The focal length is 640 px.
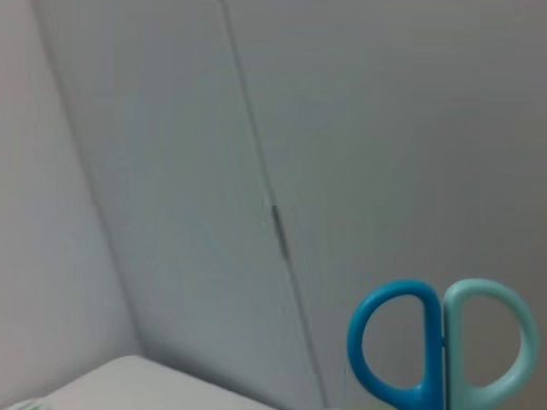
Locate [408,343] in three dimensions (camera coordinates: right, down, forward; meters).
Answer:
(0.095, 0.098, 0.454)

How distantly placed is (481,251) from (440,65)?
0.111 m

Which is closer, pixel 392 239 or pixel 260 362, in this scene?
pixel 392 239

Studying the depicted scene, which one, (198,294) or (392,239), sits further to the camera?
(198,294)

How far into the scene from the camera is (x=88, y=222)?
0.838 meters

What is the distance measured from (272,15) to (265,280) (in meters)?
0.242

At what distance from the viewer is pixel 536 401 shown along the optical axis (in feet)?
1.265

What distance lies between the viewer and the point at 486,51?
1.069 ft

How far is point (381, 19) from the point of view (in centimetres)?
36.9

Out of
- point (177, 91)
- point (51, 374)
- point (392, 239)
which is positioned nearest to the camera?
point (392, 239)

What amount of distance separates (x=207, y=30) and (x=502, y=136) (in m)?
0.262

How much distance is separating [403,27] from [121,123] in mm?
410

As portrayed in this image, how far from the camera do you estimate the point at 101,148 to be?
2.501 ft

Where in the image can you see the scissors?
(443, 356)

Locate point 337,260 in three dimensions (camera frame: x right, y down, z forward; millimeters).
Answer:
(49, 42, 482)

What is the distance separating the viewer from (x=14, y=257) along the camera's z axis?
0.785 m

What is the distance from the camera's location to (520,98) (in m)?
0.322

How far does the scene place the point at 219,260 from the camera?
2.067ft
